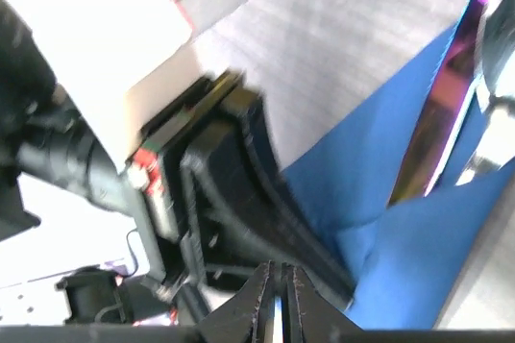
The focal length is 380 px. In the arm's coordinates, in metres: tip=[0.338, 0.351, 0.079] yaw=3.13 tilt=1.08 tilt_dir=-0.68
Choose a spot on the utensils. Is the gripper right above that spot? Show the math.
Utensils: at (448, 123)
Spot straight below the gripper: (387, 244)
Offset right in the picture ≈ 0.025 m
Offset up in the picture ≈ 0.058 m
Picture right, in the arm's axes = (cos(yaw), sin(yaw)) = (cos(3.13), sin(3.13)) = (-1.000, 0.012)
Picture up, in the arm's axes = (-sin(yaw), cos(yaw)) = (-0.012, -1.000)
Move = offset right * picture right + offset up * picture up = 0.025 * (-1.000, 0.012) + 0.058 * (-0.012, -1.000) = (-0.026, -0.058) m
New position = tip + move = (0.338, 0.351) + (-0.026, -0.058) = (0.312, 0.293) m
Length of the move = sqrt((-0.026)^2 + (-0.058)^2) = 0.064 m
Lined up (within 0.02 m)? 0.064 >= 0.02, so no
